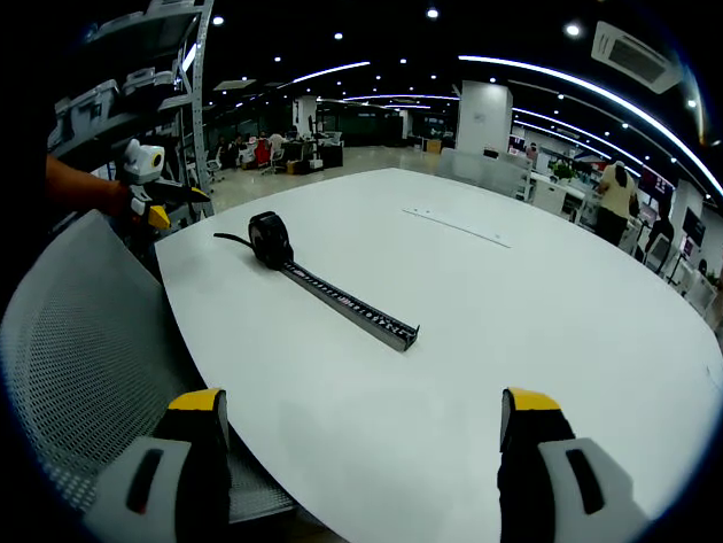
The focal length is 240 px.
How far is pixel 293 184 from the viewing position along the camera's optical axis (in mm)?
3897

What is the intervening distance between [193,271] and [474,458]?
0.514 m

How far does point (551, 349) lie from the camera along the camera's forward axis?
0.801 ft

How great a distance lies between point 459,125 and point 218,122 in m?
6.358

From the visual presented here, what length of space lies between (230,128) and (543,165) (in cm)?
803.0

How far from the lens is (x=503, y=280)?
1.241 feet

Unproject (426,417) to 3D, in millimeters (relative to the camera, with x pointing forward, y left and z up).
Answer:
(191, -60, -135)

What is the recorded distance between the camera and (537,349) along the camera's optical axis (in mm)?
248

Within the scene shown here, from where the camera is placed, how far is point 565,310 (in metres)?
0.308

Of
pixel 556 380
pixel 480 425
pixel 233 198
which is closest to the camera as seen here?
pixel 480 425

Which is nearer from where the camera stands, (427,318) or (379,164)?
(427,318)

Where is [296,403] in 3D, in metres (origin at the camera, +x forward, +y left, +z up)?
(0.202, 0.063, -0.126)

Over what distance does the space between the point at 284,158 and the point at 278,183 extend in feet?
3.812

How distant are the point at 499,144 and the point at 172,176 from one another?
599.1 cm

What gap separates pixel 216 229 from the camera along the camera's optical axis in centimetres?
55.2

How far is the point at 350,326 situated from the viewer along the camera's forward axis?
0.290 meters

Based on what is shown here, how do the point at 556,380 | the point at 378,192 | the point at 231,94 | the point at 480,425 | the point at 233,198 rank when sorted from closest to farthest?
the point at 480,425 → the point at 556,380 → the point at 378,192 → the point at 233,198 → the point at 231,94

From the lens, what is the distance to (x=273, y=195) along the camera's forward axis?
2.570ft

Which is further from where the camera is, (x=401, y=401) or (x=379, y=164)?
(x=379, y=164)

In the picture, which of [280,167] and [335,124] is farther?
[335,124]

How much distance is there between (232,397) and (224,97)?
298.37 inches

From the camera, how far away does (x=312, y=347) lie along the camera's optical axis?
262 millimetres

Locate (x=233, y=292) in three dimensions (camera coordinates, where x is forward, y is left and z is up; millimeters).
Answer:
(340, 199, -31)
